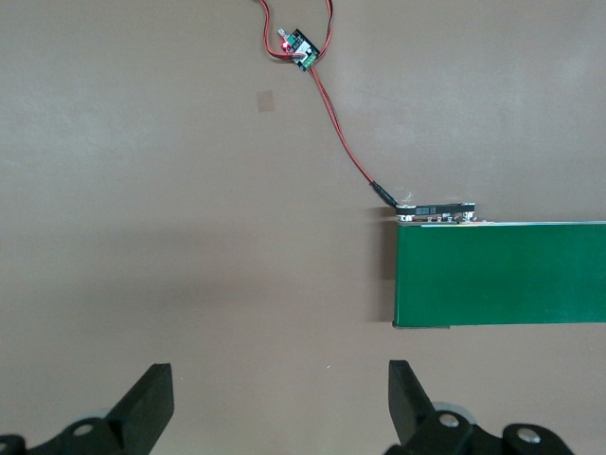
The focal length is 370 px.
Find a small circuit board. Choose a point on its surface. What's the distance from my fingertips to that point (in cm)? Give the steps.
Where the fingertips would meet: at (282, 370), depth ~ 16.4 cm
Small circuit board: at (295, 43), depth ~ 51.8 cm
Ahead = object depth - fingertip depth = 51.8 - 16.4 = 35.4 cm
Right of the fingertips ~ -0.4 cm
Down from the fingertips ~ -32.9 cm
Straight-line distance = sqrt(ahead**2 + right**2 + down**2) = sqrt(35.4**2 + (-0.4)**2 + (-32.9)**2) = 48.3 cm
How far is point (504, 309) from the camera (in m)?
0.527
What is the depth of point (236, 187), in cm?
56.3
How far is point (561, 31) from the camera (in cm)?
52.7
